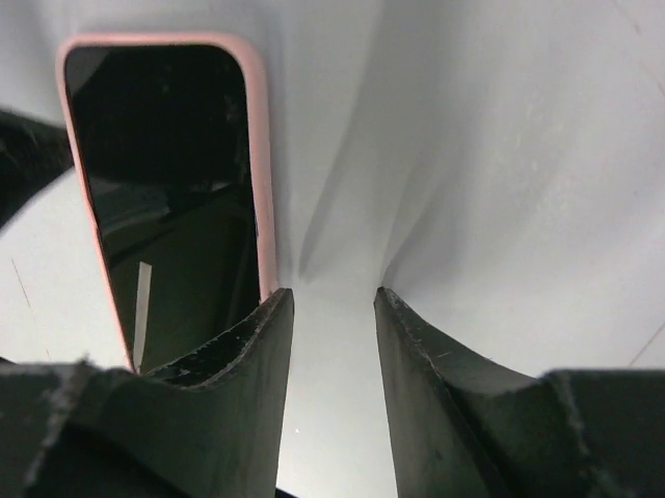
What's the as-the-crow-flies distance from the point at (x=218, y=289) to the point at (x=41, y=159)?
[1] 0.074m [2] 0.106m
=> 1
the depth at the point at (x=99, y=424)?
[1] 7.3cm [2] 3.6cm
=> 2
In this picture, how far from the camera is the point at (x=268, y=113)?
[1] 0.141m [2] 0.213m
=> 1
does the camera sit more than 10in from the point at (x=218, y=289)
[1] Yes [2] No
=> 2
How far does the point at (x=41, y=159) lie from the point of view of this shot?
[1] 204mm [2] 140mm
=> 2
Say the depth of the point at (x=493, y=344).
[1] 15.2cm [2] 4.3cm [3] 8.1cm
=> 1
